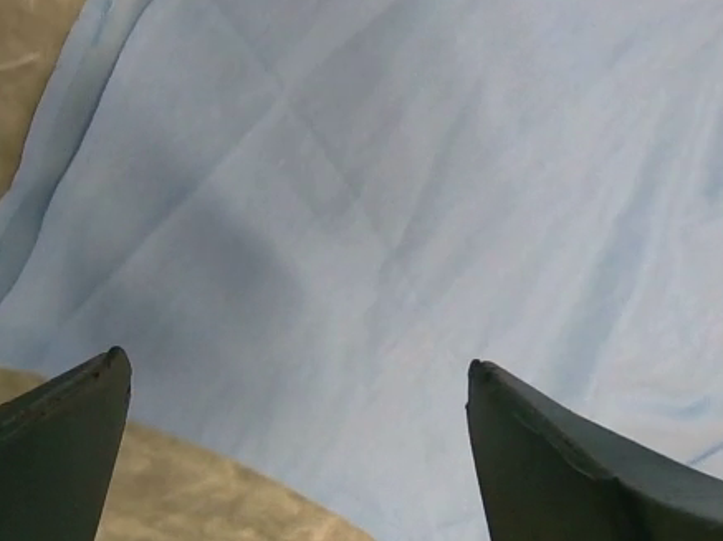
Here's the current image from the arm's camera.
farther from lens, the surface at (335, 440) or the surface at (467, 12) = The surface at (335, 440)
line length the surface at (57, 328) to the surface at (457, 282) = 168mm
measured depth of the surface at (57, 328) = 214mm
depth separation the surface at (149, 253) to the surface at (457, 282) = 76mm
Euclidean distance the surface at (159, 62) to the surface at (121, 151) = 30mm
